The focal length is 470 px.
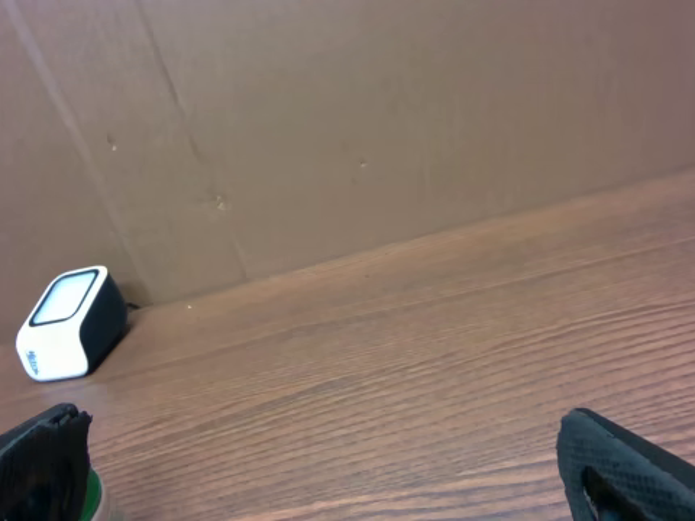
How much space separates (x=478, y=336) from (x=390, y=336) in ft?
0.265

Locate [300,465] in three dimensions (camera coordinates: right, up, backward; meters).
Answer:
(-0.034, -0.146, -0.333)

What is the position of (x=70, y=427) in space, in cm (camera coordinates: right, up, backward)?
(-5.3, -3.2, -8.7)

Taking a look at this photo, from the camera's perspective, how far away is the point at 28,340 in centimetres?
52.0

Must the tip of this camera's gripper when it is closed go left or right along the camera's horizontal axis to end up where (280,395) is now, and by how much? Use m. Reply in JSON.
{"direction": "left", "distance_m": 0.056}

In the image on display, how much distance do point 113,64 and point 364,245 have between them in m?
0.373

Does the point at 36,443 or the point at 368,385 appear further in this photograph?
the point at 368,385

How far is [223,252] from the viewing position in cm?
63.6

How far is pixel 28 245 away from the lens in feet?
2.057

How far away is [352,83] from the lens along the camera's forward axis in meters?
0.548

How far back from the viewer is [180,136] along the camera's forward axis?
0.570 meters

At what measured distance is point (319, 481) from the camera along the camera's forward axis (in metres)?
0.316

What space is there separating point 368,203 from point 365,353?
0.241m

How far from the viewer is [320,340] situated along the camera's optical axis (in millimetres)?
469

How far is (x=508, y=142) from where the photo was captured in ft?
1.905

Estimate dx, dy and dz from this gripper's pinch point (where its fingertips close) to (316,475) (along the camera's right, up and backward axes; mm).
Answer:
(-19, -113, -226)

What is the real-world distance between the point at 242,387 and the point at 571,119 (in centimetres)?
48.6

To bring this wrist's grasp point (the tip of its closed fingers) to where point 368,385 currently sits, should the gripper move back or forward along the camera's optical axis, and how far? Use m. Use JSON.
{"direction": "forward", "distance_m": 0.294}

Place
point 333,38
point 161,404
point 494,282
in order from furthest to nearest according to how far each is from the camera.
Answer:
point 333,38, point 494,282, point 161,404

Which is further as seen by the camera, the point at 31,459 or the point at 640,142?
the point at 640,142

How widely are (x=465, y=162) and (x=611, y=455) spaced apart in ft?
1.784

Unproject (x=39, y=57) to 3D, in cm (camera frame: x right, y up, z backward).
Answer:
(-35.6, 23.5, -52.7)

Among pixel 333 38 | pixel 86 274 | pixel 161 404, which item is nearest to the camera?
pixel 161 404

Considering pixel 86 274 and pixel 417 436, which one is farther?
pixel 86 274

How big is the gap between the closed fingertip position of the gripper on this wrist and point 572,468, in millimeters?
47

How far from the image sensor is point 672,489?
0.066 metres

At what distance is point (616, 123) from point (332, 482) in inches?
20.84
